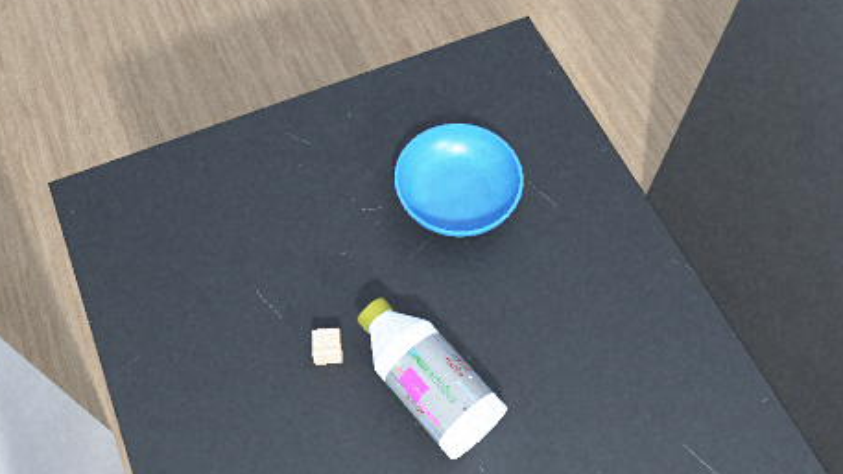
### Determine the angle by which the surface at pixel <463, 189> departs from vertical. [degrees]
90°.

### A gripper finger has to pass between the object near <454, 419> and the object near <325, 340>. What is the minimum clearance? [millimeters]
17 mm.

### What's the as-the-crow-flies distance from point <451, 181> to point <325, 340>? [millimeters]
203 mm.

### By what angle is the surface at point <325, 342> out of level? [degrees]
0°.

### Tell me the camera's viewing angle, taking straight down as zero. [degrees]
27°.

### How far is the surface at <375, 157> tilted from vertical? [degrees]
90°.

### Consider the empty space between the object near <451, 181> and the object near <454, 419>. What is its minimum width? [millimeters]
80 mm.

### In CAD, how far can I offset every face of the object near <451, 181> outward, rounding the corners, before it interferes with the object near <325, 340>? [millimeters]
121 mm.

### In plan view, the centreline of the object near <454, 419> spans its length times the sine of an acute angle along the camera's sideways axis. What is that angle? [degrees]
41°.

